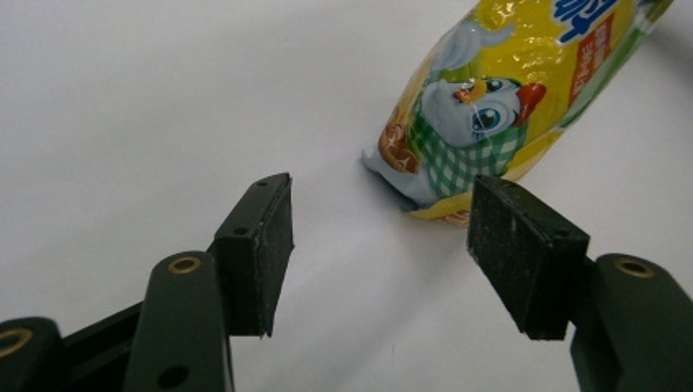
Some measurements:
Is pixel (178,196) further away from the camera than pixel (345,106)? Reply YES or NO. NO
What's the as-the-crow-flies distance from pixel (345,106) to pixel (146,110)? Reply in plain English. The 3D distance between pixel (345,106) and pixel (146,110) comes to 0.113 m.
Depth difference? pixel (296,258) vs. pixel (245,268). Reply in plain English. Relative to pixel (245,268), pixel (296,258) is further back by 0.099 m.
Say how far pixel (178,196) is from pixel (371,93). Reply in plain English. Pixel (178,196) and pixel (371,93) sit about 0.135 m from each other.
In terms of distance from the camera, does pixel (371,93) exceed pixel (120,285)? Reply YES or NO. YES
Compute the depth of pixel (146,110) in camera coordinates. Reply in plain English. The depth of pixel (146,110) is 0.190 m.
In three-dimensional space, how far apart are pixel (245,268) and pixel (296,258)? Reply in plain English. As the crow flies, pixel (245,268) to pixel (296,258) is 0.101 m.
